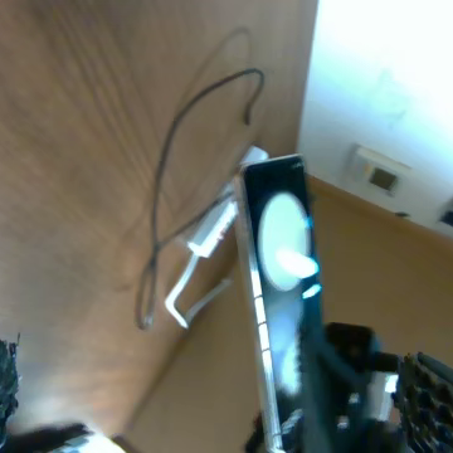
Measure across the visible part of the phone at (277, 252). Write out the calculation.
Physical span ≈ 15.6 cm
Endpoints: (265, 161), (301, 418)
Span in the image = √((301 − 265)² + (418 − 161)²) = 260 px
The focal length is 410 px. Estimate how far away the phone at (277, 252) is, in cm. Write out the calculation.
Depth = focal length × physical span / span in the image = 410 × 15.6 / 260 = 24.6 cm
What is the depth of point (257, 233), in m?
0.219
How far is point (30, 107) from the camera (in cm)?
25.2
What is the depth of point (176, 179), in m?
0.488
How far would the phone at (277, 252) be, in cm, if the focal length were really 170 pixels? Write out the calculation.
Depth = focal length × physical span / span in the image = 170 × 15.6 / 260 = 10.2 cm
